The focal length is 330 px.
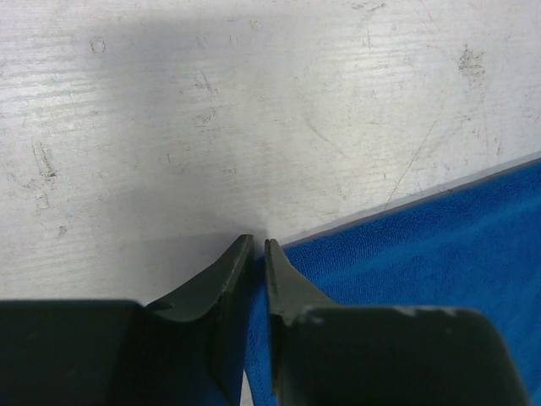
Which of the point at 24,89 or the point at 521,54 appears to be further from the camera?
the point at 521,54

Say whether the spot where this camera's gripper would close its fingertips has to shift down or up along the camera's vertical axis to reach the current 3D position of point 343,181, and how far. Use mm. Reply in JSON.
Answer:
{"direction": "up", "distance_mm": 29}

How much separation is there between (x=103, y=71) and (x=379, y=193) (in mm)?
134

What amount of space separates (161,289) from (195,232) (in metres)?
0.030

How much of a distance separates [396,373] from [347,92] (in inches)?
5.37

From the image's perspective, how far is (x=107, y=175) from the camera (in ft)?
0.407

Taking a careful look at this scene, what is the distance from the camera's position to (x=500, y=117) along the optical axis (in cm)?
18.4

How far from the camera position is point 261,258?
157mm

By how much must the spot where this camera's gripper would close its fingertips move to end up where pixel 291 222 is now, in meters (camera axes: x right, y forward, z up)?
(0.016, 0.009, 0.010)

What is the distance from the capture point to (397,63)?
15.1 cm

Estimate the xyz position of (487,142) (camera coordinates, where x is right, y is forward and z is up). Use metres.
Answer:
(0.123, 0.186, 0.036)

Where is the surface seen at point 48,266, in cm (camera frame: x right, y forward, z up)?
(-8.5, 12.7, -2.3)

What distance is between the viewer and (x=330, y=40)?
137 millimetres

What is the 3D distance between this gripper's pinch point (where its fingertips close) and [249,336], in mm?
48

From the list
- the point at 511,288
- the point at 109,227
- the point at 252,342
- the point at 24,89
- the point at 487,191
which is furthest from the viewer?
the point at 511,288

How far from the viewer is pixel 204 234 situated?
0.475 ft

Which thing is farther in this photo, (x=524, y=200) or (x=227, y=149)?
(x=524, y=200)

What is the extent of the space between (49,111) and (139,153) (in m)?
0.032

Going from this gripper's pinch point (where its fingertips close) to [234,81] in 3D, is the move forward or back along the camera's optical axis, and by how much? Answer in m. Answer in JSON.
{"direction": "back", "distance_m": 0.020}

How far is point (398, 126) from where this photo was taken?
162mm

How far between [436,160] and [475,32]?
0.063 m

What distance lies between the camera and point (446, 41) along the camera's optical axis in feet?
0.513

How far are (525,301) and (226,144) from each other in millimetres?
246

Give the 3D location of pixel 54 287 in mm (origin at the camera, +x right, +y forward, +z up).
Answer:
(-85, 130, -32)

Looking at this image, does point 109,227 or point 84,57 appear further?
point 109,227

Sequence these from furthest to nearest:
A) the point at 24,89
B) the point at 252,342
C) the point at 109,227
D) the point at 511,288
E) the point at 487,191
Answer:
the point at 511,288, the point at 487,191, the point at 252,342, the point at 109,227, the point at 24,89

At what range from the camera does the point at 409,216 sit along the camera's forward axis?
0.573 feet
